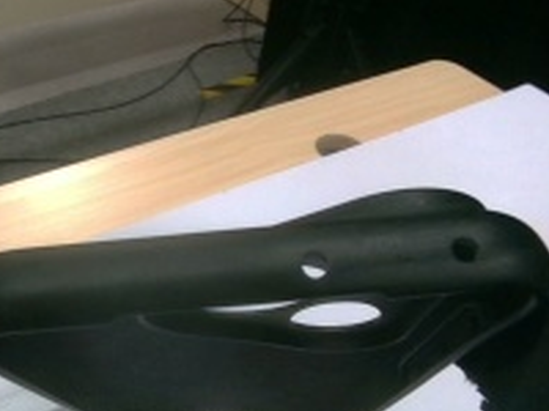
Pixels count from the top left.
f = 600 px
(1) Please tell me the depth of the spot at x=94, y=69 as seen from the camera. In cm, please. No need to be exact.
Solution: 186 cm
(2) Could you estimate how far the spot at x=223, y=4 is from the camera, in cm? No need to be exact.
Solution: 236 cm
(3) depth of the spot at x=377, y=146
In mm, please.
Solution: 555 mm
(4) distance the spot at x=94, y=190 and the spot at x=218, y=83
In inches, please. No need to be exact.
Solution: 61 in
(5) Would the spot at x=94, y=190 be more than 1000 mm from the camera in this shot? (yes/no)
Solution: no
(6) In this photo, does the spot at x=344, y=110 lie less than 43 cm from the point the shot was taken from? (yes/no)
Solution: no
